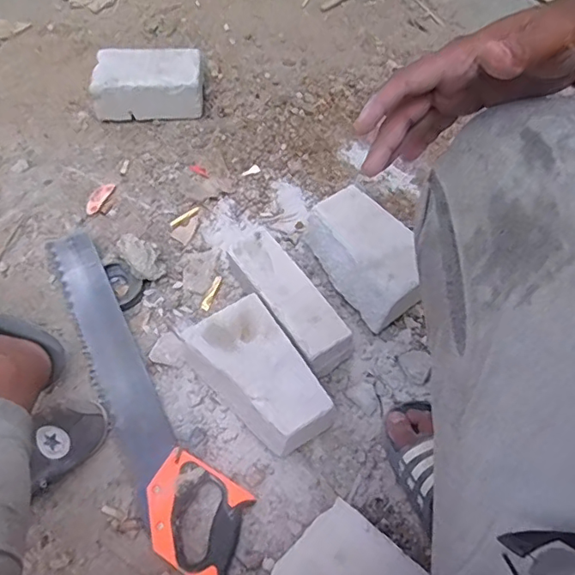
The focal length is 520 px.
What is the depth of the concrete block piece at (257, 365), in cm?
69.6
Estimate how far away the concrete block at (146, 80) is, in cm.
101.7
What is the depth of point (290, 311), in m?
0.714
